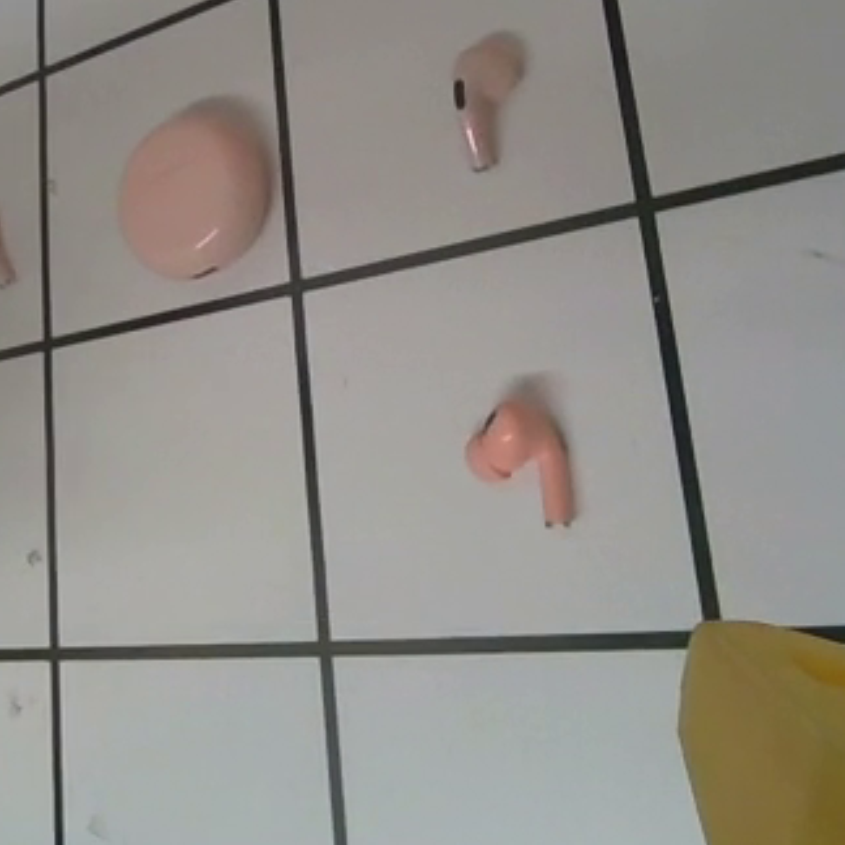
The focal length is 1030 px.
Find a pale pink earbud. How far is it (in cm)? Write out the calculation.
Location: (517, 434)
Opposite edges: (484, 425), (573, 489)
Size in the image = sqrt((573 - 484)^2 + (489 - 425)^2) = 110 px
True size: about 2.6 cm
Depth = focal length * true size / size in the image = 1030 * 2.6 / 110 = 24.3 cm
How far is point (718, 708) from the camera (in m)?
0.085
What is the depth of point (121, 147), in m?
0.345
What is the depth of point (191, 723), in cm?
29.4
